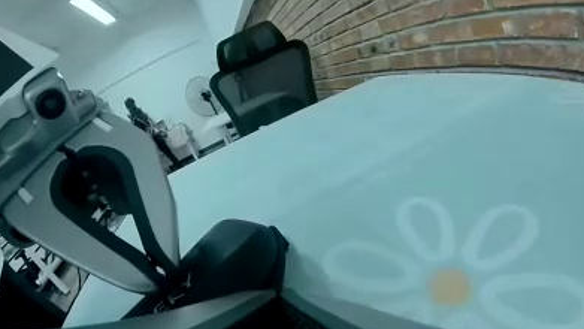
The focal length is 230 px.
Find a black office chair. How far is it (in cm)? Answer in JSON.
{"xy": [266, 66], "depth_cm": 101.7}
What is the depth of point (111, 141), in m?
0.116
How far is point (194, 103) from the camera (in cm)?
391.8
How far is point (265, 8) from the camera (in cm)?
131.7
